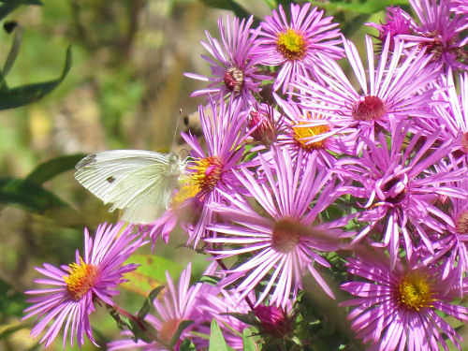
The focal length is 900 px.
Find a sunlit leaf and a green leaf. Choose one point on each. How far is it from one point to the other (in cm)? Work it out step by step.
Sunlit leaf: pixel (150, 272), depth ≈ 28.8 cm
Green leaf: pixel (53, 168), depth ≈ 30.5 cm
Gap in the image plane ≈ 4.8 cm
Depth gap = 30.5 − 28.8 = 1.7 cm
Total distance = √(gap in the image plane² + depth gap²) = √(4.8² + 1.7²) = 5.1 cm
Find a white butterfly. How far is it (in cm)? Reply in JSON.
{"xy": [132, 181], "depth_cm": 26.2}
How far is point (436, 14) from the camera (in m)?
0.225
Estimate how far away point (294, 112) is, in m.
0.211
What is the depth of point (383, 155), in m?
0.191
